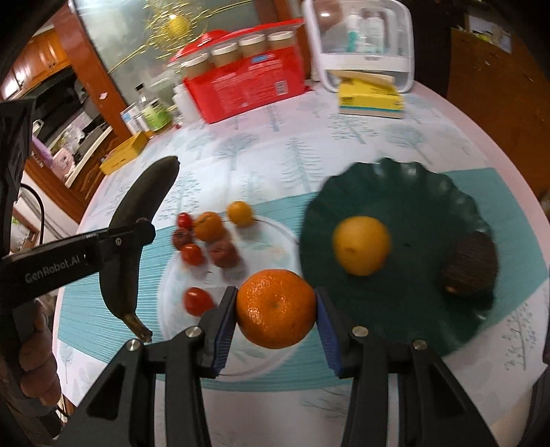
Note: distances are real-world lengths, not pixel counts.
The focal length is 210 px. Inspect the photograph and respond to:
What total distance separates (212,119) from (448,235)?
1.788 feet

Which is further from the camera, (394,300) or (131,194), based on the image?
(394,300)

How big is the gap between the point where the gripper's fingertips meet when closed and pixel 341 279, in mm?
85

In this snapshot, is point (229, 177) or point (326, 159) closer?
point (326, 159)

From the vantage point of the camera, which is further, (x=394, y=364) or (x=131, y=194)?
(x=131, y=194)

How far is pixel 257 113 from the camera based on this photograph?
0.441 m

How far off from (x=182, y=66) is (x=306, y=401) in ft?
1.965

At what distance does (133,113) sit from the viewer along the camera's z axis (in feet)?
1.695

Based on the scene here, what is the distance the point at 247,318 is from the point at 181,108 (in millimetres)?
625

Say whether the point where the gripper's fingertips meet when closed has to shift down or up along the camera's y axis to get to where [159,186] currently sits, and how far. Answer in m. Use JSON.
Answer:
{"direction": "up", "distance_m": 0.077}

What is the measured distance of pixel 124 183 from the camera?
453 mm

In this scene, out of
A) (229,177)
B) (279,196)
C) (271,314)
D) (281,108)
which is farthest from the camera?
(281,108)

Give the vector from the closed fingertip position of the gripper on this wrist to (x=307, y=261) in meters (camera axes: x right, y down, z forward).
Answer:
(0.029, -0.013, 0.067)

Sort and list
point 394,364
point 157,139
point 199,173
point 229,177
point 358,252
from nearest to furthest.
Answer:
point 394,364 → point 358,252 → point 229,177 → point 199,173 → point 157,139

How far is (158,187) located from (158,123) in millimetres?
562

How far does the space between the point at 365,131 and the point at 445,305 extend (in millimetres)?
309

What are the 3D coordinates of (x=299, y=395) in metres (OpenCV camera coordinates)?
(0.022, 0.146, 0.153)

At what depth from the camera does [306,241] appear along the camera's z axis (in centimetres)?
20.6

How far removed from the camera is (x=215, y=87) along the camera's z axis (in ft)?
1.244

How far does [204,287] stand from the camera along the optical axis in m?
0.235

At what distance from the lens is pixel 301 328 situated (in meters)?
0.099

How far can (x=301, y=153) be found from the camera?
321 millimetres

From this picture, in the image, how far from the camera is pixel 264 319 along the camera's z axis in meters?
0.097

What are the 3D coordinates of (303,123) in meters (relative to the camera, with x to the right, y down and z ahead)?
(0.055, -0.223, 0.371)

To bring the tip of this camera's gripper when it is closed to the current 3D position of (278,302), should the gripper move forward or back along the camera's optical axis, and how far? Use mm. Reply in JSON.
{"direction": "back", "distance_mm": 29}

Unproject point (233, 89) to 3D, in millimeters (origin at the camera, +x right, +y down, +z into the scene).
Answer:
(-100, -345, 397)

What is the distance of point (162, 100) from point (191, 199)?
1.501ft
